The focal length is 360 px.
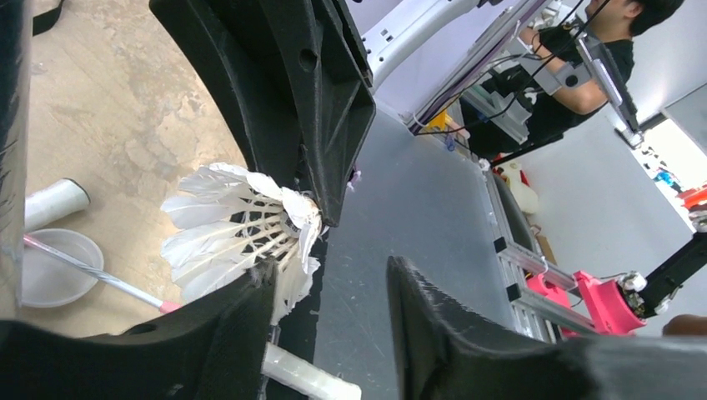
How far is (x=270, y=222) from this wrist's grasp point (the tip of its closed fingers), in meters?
0.03

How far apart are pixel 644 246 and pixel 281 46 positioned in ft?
9.30

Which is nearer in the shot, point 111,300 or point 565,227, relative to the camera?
point 111,300

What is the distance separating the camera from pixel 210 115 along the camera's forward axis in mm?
493

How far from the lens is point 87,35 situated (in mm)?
442

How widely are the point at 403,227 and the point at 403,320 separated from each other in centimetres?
47.7

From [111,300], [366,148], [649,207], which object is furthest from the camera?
[649,207]

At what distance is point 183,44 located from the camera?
162 mm

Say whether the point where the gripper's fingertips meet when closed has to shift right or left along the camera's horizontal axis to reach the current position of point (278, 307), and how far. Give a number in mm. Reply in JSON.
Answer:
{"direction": "left", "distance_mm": 24}

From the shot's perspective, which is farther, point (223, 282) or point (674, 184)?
point (674, 184)

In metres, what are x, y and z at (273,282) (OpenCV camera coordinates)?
(-0.033, 0.030, 0.137)

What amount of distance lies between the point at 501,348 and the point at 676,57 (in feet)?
9.56

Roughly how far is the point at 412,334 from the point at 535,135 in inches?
66.86

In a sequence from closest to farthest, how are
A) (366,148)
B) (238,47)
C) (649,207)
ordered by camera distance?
(238,47)
(366,148)
(649,207)

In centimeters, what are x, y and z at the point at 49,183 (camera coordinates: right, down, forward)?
(-28.3, -1.8, 32.5)

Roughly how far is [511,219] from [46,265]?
89.9 cm

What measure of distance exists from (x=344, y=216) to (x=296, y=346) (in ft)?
0.69

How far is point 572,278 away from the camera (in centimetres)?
85.9

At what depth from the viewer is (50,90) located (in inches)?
14.71

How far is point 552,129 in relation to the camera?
4.969 ft

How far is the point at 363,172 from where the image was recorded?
0.62 meters

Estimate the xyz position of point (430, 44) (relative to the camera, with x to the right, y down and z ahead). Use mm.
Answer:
(147, -324, 728)

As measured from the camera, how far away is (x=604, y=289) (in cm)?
81.0

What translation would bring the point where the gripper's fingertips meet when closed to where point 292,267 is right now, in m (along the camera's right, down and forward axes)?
(-0.019, 0.001, -0.002)

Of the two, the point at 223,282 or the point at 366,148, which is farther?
the point at 366,148

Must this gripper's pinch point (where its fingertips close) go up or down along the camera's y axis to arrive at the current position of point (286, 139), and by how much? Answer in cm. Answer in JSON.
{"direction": "up", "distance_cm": 6.1}

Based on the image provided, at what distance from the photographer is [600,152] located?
2734 millimetres
